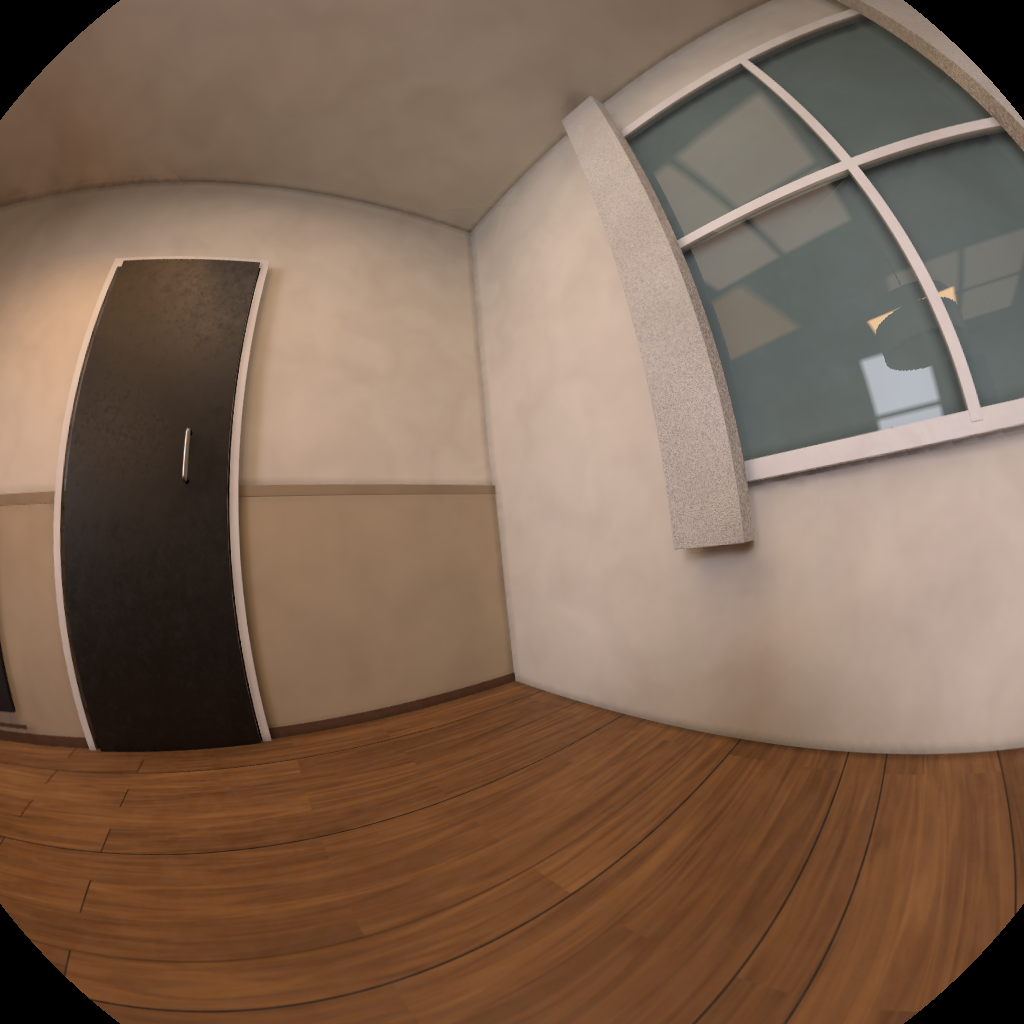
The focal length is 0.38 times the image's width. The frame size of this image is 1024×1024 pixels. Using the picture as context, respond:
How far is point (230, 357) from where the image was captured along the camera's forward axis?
51.62 inches

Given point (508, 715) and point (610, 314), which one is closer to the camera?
point (610, 314)

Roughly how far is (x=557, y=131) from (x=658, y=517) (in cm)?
220.8

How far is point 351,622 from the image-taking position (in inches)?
61.48

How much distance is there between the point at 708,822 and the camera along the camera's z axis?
2.128ft

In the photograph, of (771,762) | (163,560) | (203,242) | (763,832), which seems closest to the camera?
(763,832)

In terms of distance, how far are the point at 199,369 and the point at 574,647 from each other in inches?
81.96

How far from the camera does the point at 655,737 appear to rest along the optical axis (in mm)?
1159

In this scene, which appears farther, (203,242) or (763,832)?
(203,242)

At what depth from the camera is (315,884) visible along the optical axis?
50.3 cm

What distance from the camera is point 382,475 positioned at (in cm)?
177.3

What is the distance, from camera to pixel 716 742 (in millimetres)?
1018

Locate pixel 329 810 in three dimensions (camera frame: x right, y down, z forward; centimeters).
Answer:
(-53.7, 87.9, 81.7)

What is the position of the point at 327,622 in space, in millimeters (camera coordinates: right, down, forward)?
(-794, 475, 1498)

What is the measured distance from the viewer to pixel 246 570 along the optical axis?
1323 millimetres

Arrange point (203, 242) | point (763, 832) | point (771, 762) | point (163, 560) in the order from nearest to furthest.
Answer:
1. point (763, 832)
2. point (771, 762)
3. point (163, 560)
4. point (203, 242)

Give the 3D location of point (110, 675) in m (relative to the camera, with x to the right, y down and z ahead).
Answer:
(-1.586, 0.646, 0.839)

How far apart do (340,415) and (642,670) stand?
5.639ft

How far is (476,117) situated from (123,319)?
204.6 centimetres

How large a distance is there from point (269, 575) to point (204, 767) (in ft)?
2.792

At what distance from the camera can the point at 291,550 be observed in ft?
4.764

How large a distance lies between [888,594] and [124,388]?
275.2cm

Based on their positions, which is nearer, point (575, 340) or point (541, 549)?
point (575, 340)
